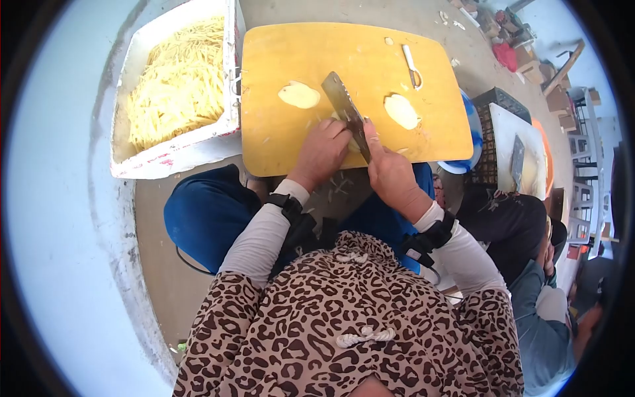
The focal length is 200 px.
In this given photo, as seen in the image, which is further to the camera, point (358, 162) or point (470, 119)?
point (470, 119)

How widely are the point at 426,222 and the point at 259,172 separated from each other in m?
0.313

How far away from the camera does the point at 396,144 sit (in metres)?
0.420

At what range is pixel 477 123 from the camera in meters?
0.612

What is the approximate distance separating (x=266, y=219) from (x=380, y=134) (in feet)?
0.971

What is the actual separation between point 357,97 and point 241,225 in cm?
35.0

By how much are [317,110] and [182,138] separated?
307 millimetres

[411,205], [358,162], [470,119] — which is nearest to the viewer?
[411,205]

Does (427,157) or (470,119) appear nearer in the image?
(427,157)

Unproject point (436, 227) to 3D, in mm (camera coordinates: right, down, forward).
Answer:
(176, 51, 266)

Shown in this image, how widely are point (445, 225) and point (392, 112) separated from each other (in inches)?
10.92

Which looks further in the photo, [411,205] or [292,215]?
[292,215]

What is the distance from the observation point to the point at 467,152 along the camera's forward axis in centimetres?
44.7

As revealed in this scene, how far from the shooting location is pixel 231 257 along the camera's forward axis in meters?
0.251

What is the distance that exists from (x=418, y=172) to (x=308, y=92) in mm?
315

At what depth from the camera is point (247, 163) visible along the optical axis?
384mm

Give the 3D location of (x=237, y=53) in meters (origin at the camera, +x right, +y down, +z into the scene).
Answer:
(-0.208, -0.361, 0.401)

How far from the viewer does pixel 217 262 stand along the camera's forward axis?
0.858ft

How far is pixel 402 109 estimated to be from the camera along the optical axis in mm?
408

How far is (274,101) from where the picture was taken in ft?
1.263

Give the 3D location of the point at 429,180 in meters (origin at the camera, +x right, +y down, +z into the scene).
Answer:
(0.285, -0.034, 0.466)

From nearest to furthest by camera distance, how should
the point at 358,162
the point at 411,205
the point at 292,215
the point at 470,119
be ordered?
the point at 411,205 < the point at 292,215 < the point at 358,162 < the point at 470,119

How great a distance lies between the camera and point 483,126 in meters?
0.594
